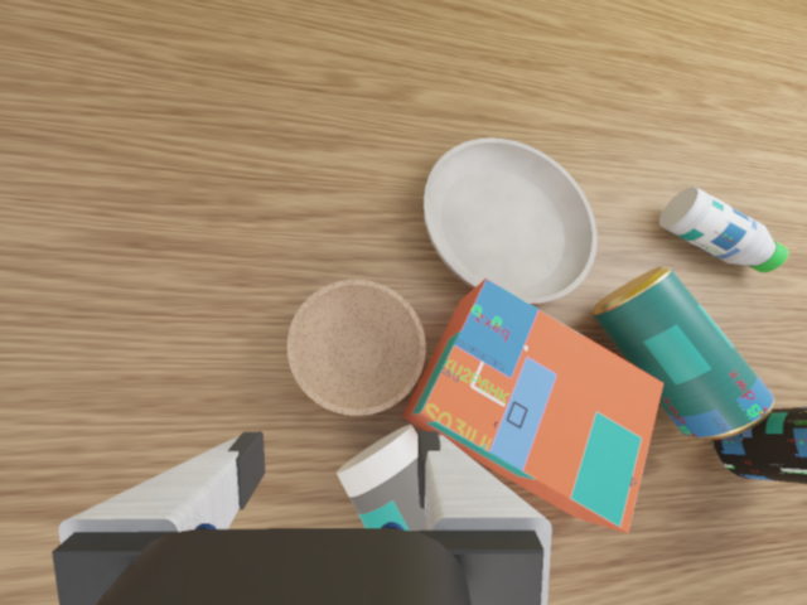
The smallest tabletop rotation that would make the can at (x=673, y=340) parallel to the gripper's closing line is 56 degrees.
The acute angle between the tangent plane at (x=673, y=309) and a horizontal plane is 17 degrees.
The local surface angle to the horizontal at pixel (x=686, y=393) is 68 degrees.
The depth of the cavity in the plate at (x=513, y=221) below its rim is 0.018 metres.
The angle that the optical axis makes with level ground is 67 degrees.
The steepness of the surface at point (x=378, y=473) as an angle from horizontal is 17 degrees.
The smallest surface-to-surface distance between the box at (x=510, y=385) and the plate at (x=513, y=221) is 0.007 metres.
